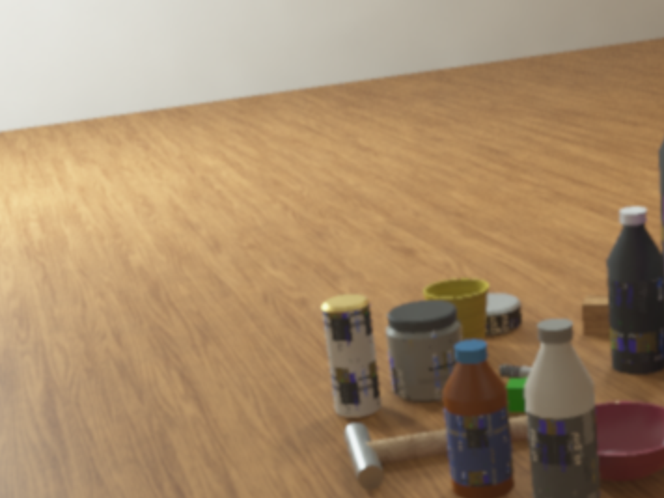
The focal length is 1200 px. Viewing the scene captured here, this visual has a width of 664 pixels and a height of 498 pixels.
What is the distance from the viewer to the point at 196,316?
1817 millimetres

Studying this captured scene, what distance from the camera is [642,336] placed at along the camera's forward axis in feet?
4.454

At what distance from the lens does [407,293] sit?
179.8cm

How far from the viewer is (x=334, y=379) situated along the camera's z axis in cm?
134.5

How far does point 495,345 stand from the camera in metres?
1.528

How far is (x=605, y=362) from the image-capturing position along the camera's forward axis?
4.667ft

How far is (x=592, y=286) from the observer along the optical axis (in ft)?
5.654

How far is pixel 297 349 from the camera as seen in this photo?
1610mm
